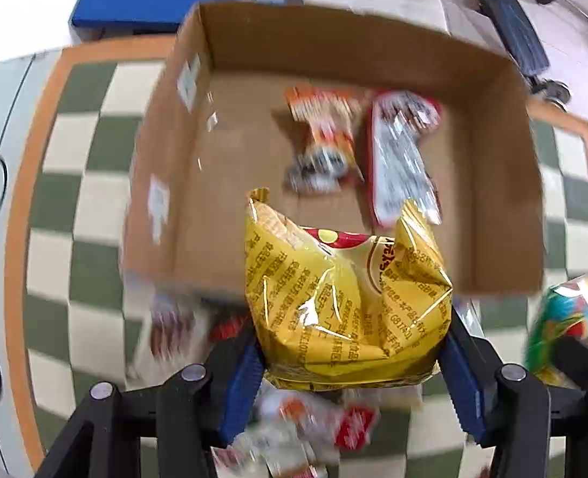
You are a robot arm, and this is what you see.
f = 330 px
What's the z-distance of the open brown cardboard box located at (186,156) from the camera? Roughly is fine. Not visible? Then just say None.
It's roughly 12 inches from the lens.
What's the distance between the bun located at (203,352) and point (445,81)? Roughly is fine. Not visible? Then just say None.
None
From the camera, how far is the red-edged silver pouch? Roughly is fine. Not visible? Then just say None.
That's 12 inches.
